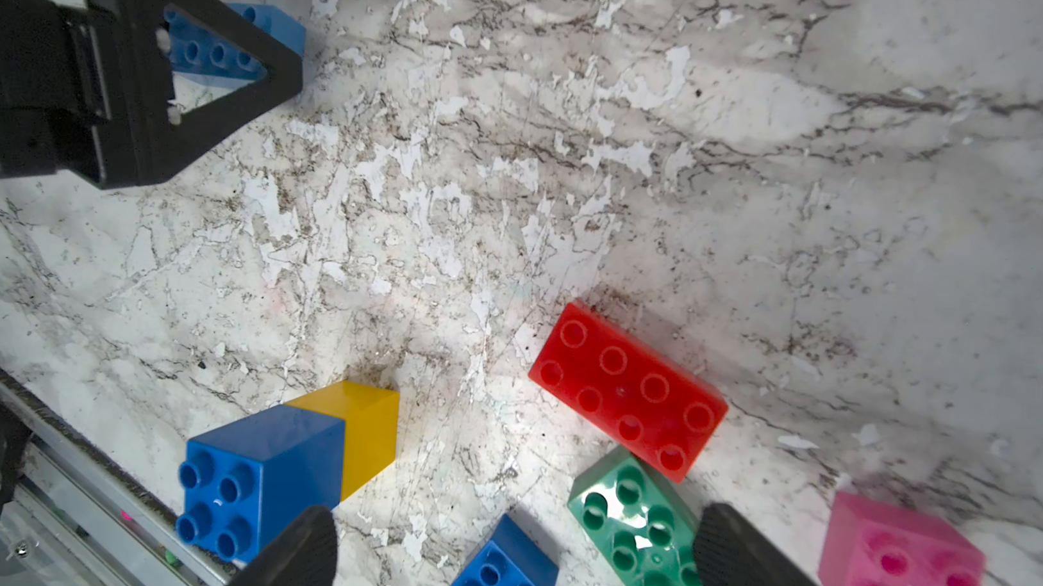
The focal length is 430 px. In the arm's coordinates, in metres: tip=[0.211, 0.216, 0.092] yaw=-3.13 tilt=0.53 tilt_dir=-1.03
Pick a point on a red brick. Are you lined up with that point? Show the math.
Red brick: at (627, 389)
Where the gripper would land: (567, 416)
Gap right in the image ≈ 0.025 m
Gap up in the image ≈ 0.017 m
Image right, in the arm's axes = (cos(yaw), sin(yaw)) = (cos(-3.13), sin(-3.13)) = (-1.000, -0.012)
Image up, in the arm's axes = (-sin(yaw), cos(yaw)) = (0.012, -1.000)
Move = gap right × image right + gap up × image up = 0.025 × (-1.000, -0.012) + 0.017 × (0.012, -1.000) = (-0.025, -0.017) m
Goal = tip + move = (0.211, 0.216) + (-0.025, -0.017) = (0.186, 0.199) m
Length of the move = √((-0.025)² + (-0.017)²) = 0.030 m
Lined up (within 0.02 m)? 0.030 ≥ 0.02, so no
